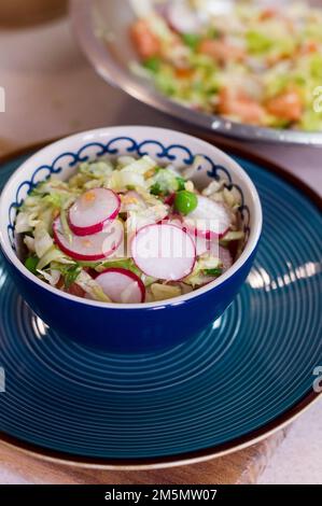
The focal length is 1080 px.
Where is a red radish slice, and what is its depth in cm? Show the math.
Pixel: (89, 242)
Edges: (56, 242), (122, 240)
Span in pixels = √((122 - 56)² + (242 - 240)²) = 66 px
Real span ≈ 3.0 cm
Depth = focal length × real span / span in pixels = 1080 × 3.0 / 66 = 49.1 cm
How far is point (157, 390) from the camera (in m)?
0.49
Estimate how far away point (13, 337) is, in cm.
51.0
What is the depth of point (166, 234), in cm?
49.3
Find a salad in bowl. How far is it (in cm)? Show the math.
Pixel: (129, 230)
Edges: (15, 230), (241, 228)
Span in pixels = √((241 - 15)² + (230 - 228)²) = 226 px
Real span ≈ 10.5 cm
Depth = focal length × real span / span in pixels = 1080 × 10.5 / 226 = 50.2 cm
